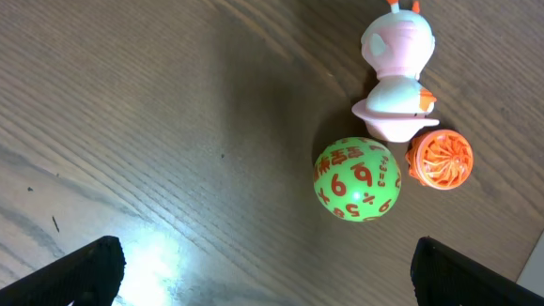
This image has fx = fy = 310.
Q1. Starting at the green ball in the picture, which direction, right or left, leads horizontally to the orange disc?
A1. right

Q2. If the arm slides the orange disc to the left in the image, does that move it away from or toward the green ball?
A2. toward

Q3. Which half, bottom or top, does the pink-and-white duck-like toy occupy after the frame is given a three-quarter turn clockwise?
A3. top

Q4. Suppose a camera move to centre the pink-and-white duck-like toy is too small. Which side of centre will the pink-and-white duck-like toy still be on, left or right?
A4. right

